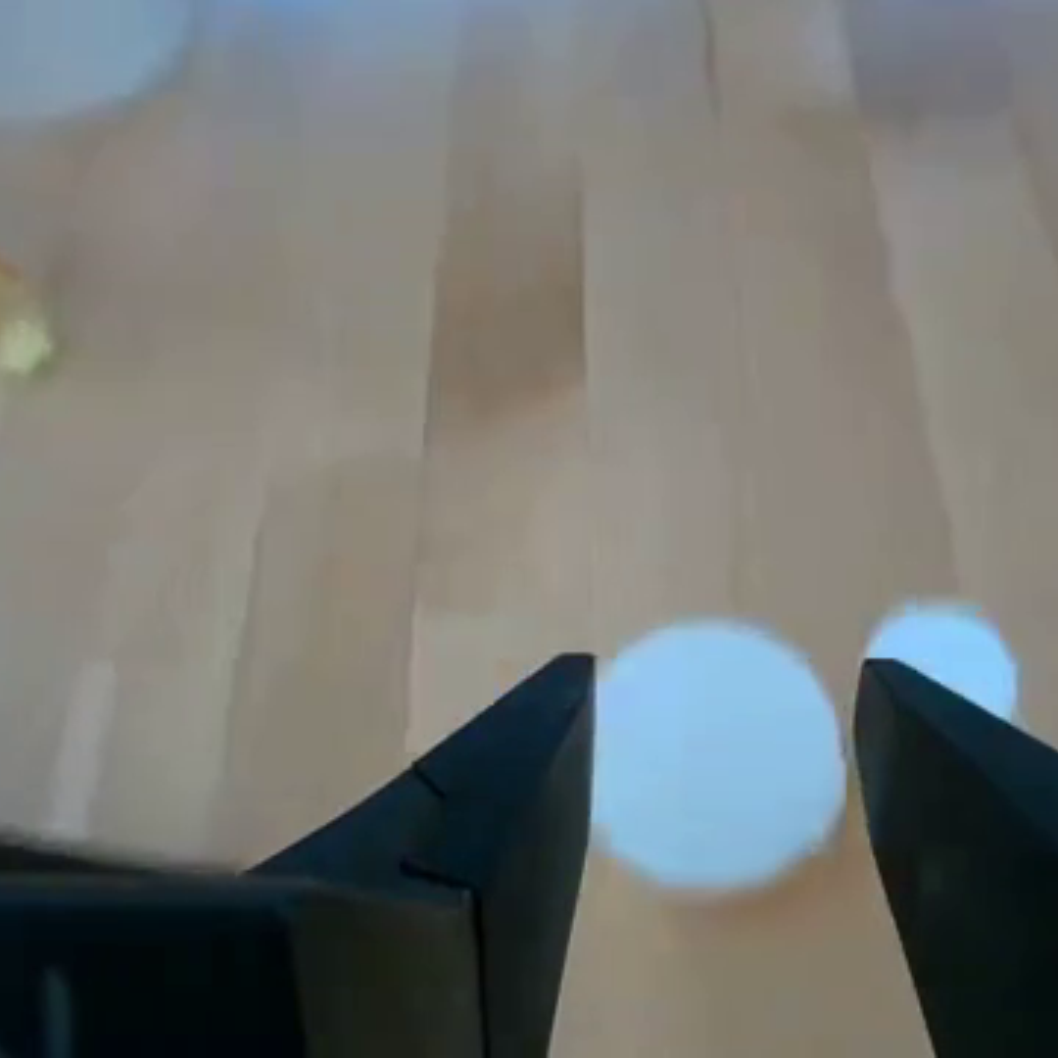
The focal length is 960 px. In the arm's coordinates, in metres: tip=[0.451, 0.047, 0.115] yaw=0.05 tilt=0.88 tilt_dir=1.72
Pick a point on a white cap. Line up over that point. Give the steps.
White cap: pixel (718, 771)
Going straight down, the gripper lands at: (746, 811)
Gap right in the picture ≈ -0.004 m
Gap up in the picture ≈ 0.006 m
Picture right, in the arm's axes = (cos(yaw), sin(yaw)) = (cos(0.05), sin(0.05)) = (0.999, 0.050)
Picture up, in the arm's axes = (-sin(yaw), cos(yaw)) = (-0.050, 0.999)
Move = gap right × picture right + gap up × picture up = -0.004 × (0.999, 0.050) + 0.006 × (-0.050, 0.999) = (-0.004, 0.006) m
New position = tip + move = (0.451, 0.047) + (-0.004, 0.006) = (0.447, 0.053) m
Length of the move = √((-0.004)² + 0.006²) = 0.007 m
Lined up before the move (within 0.02 m)? 0.007 < 0.02, so yes
